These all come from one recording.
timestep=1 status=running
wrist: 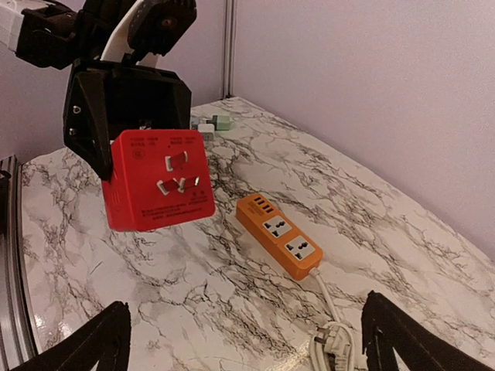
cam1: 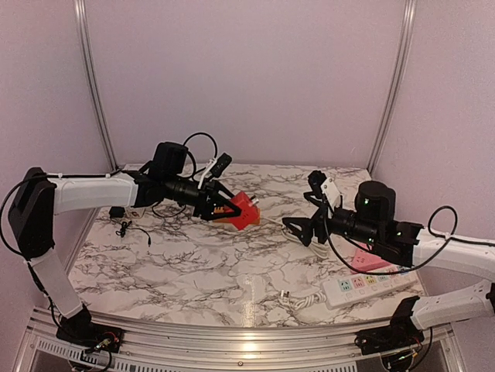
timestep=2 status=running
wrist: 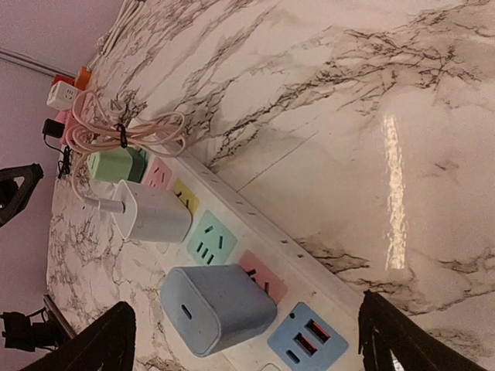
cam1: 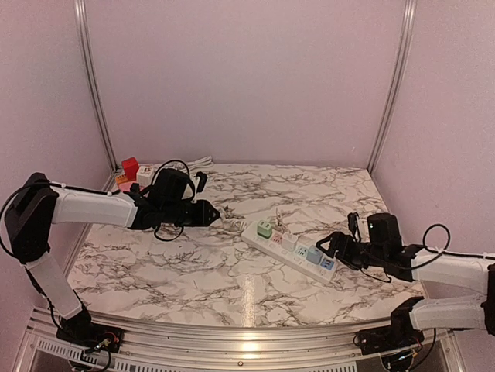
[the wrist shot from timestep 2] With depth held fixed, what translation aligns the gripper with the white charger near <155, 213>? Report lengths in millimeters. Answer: left 53 millimetres and up 2 millimetres
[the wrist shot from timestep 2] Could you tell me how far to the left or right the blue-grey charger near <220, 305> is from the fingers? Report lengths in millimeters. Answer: left 10 millimetres
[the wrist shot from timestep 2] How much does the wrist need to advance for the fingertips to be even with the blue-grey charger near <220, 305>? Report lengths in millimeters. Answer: around 12 millimetres
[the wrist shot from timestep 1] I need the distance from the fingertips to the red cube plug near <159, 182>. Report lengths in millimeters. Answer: around 94 millimetres
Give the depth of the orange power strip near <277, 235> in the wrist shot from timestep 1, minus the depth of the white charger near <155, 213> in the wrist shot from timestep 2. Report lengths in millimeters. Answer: 221 millimetres
